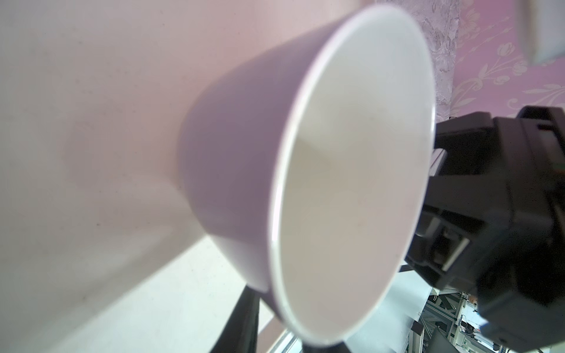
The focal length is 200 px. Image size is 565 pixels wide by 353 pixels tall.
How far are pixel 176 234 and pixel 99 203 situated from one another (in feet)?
0.12

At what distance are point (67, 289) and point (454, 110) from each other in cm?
61.6

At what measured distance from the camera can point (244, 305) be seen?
7.3cm

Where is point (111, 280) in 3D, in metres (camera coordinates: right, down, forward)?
(-0.079, 0.047, 0.093)

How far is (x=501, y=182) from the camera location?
0.08 meters

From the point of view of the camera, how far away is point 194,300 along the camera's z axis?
122 millimetres

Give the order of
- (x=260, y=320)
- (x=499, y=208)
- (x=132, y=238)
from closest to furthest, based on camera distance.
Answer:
1. (x=499, y=208)
2. (x=132, y=238)
3. (x=260, y=320)

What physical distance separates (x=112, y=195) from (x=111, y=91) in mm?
41

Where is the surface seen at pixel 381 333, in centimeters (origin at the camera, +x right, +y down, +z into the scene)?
(20.2, 30.1, 39.7)

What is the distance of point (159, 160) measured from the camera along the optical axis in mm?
96

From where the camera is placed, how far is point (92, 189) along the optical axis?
0.08 meters

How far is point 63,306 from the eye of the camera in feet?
0.27

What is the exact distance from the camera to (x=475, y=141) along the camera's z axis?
107 millimetres

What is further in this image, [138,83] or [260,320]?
[260,320]

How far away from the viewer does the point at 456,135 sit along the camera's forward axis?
109mm

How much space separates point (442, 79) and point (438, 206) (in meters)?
0.42

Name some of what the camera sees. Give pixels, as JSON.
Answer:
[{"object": "lavender cup", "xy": [244, 138]}]
